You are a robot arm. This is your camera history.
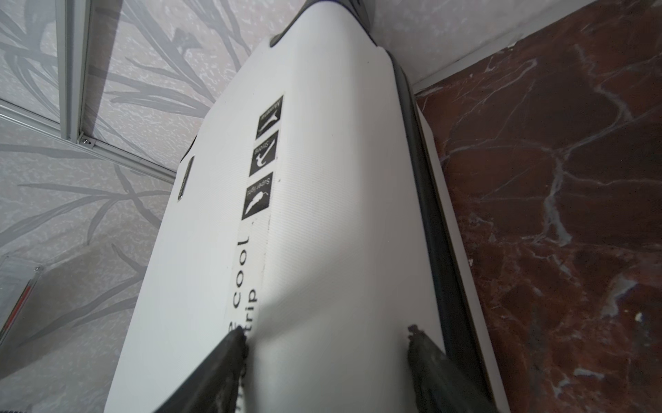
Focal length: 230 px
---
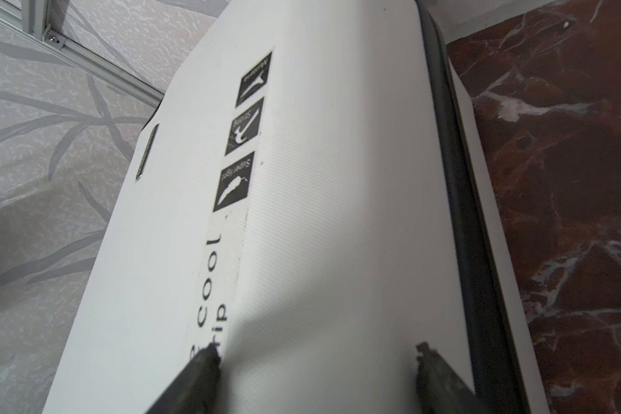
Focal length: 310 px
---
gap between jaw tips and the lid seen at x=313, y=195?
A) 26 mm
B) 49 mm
B
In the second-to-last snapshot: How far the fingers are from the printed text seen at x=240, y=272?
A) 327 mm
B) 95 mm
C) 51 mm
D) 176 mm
C
